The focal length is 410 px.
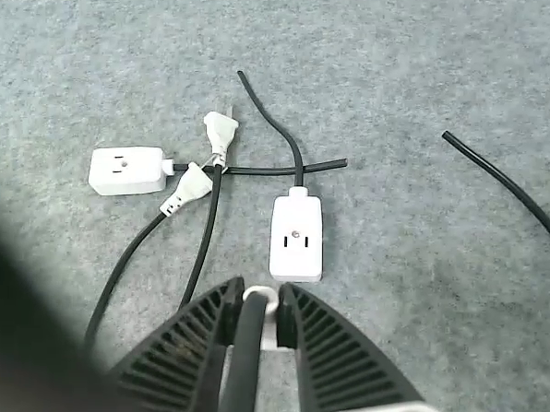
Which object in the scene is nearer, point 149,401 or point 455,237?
point 149,401

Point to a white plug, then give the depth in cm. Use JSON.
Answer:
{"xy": [258, 291], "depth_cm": 12.2}

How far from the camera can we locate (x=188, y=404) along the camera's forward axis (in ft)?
0.258

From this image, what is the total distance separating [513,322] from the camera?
21.4 cm

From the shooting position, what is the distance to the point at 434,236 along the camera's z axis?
0.794 feet

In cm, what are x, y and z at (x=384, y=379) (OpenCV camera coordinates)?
(2.2, 3.5, 8.4)

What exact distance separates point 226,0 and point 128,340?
11.66 inches

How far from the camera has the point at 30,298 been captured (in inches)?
11.45

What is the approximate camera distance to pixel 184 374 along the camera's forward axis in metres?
0.087

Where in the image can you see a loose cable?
(514, 188)

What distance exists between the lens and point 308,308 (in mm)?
113

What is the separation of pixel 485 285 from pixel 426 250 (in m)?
0.036

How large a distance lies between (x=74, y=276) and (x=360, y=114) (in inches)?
8.92

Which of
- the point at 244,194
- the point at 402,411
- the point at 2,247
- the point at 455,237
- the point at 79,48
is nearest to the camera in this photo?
the point at 402,411

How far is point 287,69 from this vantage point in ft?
1.070

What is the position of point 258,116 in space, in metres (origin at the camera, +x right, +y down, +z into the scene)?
(-0.012, -0.067, 0.312)

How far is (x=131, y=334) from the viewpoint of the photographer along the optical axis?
0.859 feet

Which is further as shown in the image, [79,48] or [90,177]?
[79,48]

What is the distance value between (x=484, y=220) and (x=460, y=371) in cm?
8.6
